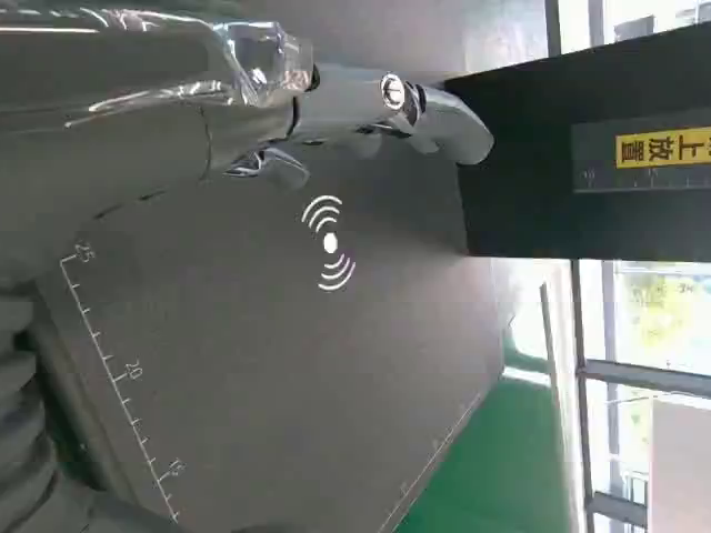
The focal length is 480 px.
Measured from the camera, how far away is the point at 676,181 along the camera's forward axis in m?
0.289

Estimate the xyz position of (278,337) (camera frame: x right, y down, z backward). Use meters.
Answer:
(-0.040, 0.037, -0.248)

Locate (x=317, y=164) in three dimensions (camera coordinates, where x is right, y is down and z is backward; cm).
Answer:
(-2.1, -5.7, -27.0)

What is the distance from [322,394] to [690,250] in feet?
0.824

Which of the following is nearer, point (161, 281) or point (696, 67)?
point (161, 281)

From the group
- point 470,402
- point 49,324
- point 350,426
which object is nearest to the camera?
point 49,324

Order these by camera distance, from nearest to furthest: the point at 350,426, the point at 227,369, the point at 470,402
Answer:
1. the point at 227,369
2. the point at 350,426
3. the point at 470,402

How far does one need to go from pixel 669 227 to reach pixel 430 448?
0.772 ft

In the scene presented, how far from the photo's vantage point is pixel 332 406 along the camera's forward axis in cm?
28.4

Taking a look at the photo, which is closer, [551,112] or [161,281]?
[161,281]

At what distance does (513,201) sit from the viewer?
36.2 cm

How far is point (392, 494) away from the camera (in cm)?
33.5

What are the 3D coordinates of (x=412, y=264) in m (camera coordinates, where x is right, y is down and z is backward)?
(0.042, -0.001, -0.351)

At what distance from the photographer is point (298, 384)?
262 mm

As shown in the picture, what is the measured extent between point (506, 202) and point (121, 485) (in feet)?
1.005

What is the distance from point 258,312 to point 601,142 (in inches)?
9.73

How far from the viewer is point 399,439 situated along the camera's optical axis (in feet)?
1.119

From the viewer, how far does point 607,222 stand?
0.323 m

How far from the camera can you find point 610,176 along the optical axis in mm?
313

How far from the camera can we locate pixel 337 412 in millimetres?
288

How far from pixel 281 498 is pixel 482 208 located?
0.839 ft

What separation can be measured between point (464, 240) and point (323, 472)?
0.223 meters
